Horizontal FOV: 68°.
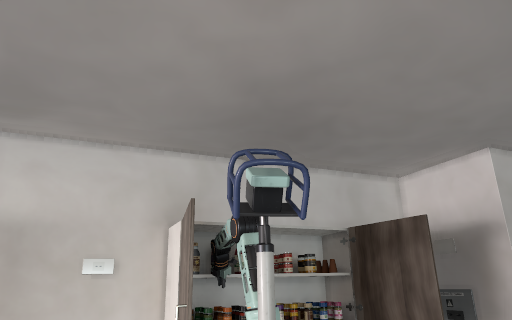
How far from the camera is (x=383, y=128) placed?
213.2cm

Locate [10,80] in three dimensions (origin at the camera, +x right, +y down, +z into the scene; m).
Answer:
(-1.006, -0.326, 1.552)

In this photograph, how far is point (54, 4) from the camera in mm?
1142

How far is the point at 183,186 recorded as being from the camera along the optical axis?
2.378 meters

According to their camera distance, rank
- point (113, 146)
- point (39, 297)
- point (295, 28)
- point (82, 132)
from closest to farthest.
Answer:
point (295, 28) < point (39, 297) < point (82, 132) < point (113, 146)

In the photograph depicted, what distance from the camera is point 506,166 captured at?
8.159 feet

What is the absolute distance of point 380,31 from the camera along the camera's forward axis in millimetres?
1302

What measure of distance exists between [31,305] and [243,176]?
4.534ft

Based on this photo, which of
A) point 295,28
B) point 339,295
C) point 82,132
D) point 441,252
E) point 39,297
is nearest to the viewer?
point 295,28

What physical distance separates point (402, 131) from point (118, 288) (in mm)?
1814

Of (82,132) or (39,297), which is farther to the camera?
(82,132)

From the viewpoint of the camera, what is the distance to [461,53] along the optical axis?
4.724 feet

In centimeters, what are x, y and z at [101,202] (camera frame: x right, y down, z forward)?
(-87.8, 24.1, 215.2)

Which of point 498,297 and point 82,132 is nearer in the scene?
point 82,132

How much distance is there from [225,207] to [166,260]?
0.493 m

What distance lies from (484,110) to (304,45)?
1.152m

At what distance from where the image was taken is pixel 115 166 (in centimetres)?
224.2

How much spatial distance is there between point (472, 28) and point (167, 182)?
1.762 metres

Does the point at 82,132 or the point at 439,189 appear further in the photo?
the point at 439,189

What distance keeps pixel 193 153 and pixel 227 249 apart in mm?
923

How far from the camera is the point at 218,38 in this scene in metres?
1.318

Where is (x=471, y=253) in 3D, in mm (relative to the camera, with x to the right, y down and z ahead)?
(1421, 617, 2498)

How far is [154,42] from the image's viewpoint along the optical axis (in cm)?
133.2
